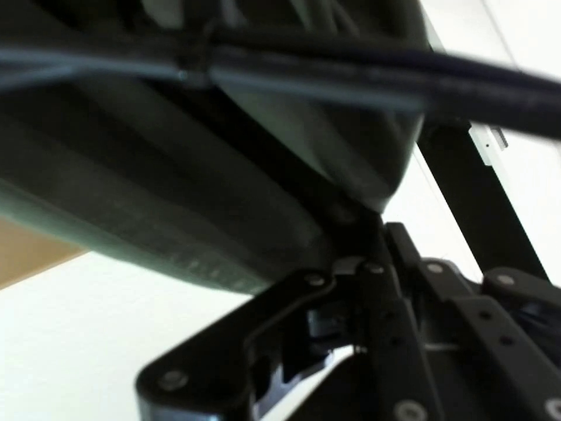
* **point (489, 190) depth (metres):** 1.62
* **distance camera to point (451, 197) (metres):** 1.70
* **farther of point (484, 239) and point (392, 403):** point (484, 239)
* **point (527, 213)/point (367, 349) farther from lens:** point (527, 213)
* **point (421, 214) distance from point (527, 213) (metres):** 0.41
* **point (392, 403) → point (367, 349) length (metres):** 0.02
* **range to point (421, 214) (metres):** 1.71
